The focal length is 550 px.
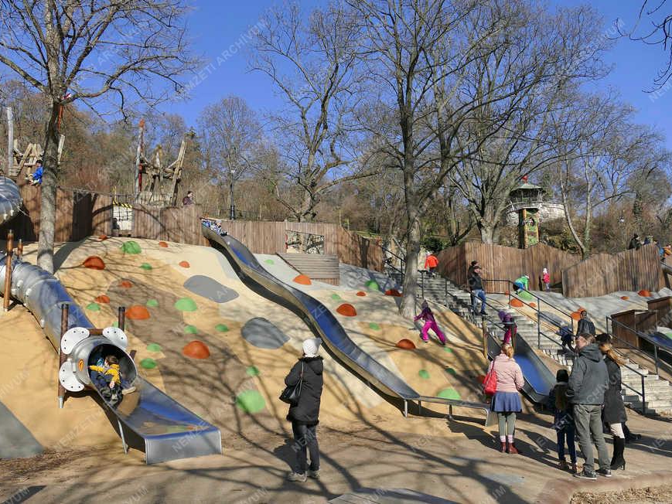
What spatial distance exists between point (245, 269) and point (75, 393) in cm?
868

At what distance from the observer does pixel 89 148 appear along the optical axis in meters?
45.3

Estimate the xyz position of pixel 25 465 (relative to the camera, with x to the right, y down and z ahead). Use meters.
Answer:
(-3.91, 2.69, 6.76)

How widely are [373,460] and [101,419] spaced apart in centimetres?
438

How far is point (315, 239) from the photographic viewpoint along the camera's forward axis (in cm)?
2542

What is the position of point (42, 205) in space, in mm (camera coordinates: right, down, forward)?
(-7112, -1133, 13017)

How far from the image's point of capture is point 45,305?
10057 millimetres

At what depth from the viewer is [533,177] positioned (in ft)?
137

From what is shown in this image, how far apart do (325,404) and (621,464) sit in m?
5.61

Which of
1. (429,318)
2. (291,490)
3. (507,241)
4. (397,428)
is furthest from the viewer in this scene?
(507,241)

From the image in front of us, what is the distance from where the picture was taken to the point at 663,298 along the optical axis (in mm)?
19214

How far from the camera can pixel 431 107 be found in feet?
75.6

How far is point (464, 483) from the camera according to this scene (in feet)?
19.2

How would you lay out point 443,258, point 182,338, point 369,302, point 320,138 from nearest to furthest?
point 182,338 < point 369,302 < point 443,258 < point 320,138

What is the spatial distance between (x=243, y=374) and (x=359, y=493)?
6113 millimetres

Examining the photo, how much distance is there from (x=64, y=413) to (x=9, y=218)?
25.8 feet

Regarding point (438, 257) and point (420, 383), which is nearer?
point (420, 383)

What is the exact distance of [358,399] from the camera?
1137 cm

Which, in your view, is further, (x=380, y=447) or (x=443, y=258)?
(x=443, y=258)

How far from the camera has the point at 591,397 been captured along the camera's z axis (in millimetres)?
6322

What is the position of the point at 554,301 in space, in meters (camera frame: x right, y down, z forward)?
(9.02, 2.02, 22.80)

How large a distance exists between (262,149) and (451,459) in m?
33.0
